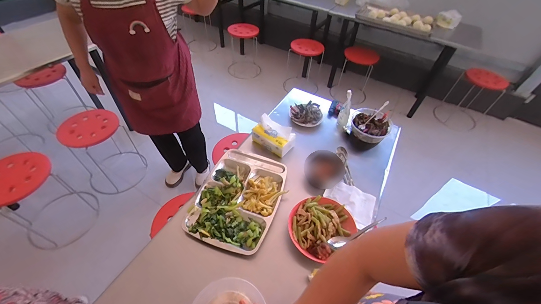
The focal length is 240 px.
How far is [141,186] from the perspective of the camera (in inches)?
61.95

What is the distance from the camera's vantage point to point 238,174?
82.4 centimetres

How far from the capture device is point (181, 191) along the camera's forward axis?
1609 mm

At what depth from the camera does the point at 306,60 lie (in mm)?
2391

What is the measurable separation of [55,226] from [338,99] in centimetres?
244.2

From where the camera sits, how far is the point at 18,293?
83.0cm

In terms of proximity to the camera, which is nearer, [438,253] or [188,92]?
[438,253]

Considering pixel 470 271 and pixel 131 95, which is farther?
pixel 131 95

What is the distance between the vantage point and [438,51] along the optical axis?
2106mm

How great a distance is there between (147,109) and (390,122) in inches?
41.65

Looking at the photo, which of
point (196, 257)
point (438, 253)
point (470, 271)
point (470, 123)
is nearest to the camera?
point (470, 271)

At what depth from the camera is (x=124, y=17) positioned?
806mm

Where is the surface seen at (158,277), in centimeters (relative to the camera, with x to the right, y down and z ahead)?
(-28.5, 32.1, 60.5)

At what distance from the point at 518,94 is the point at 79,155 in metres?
3.27

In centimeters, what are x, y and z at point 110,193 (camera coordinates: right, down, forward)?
(-101.8, 26.3, 151.1)

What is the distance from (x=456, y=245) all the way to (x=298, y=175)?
2.244 ft

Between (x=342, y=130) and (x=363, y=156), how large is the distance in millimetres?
140

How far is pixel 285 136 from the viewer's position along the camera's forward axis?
0.86 meters

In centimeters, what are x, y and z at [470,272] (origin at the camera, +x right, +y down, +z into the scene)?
(16.2, 9.8, 19.2)

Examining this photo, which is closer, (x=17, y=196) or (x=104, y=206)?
(x=17, y=196)

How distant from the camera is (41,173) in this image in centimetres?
112.4

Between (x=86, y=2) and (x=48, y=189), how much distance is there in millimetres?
1646

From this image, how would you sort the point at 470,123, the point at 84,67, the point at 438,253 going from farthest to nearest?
the point at 470,123
the point at 84,67
the point at 438,253
